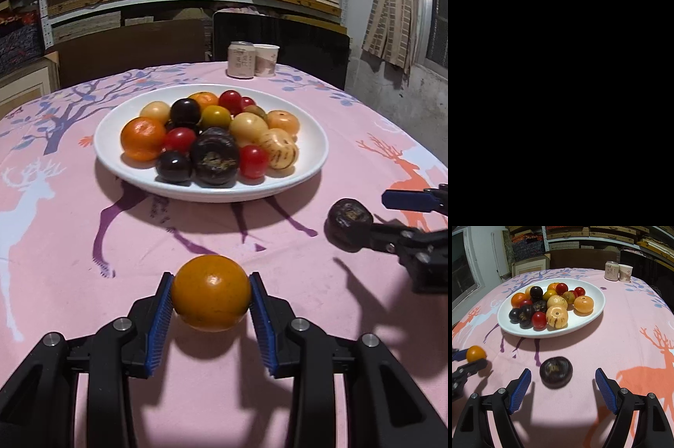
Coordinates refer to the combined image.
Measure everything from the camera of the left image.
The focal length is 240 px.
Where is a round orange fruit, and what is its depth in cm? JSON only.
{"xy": [210, 287], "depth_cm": 9.8}
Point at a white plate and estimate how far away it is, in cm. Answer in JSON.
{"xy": [311, 120], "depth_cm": 26.1}
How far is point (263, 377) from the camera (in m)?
0.113
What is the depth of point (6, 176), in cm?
23.1
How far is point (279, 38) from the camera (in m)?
1.061
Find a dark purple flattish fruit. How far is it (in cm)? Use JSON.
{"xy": [348, 223], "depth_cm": 16.7}
